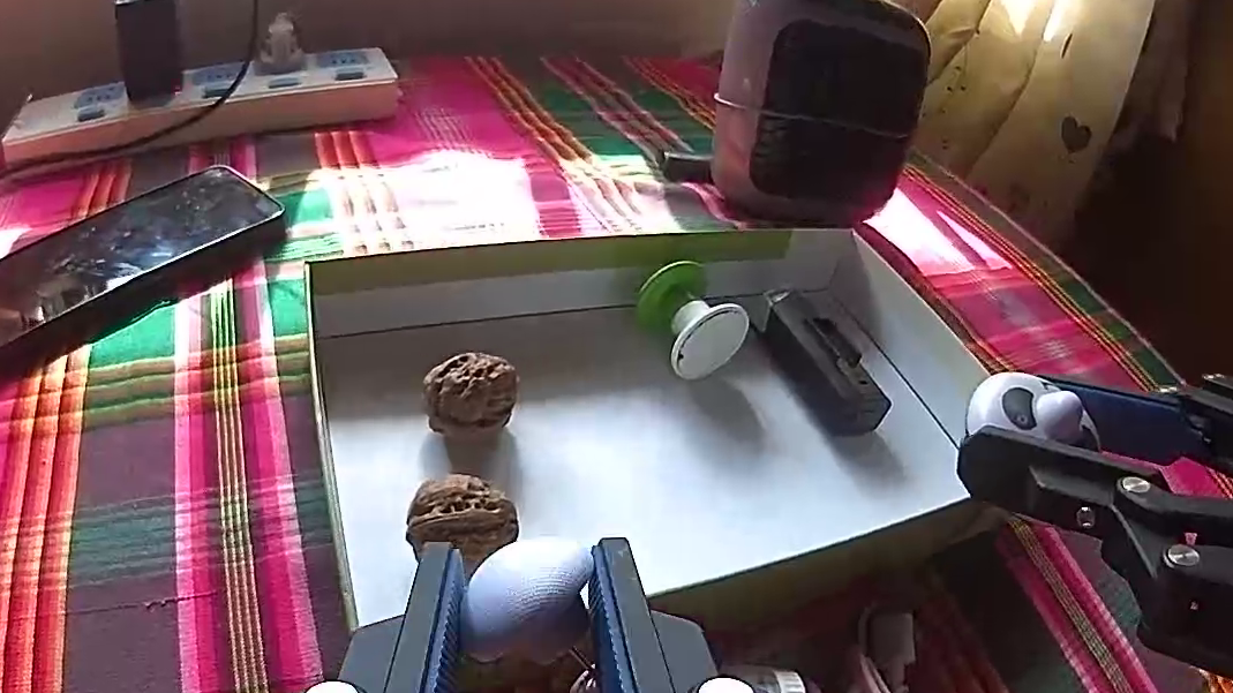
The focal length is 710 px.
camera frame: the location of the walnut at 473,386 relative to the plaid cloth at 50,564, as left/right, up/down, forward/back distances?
Right 5.1 inches, up 2.1 inches, forward 1.3 inches.
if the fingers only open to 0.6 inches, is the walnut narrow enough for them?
No.
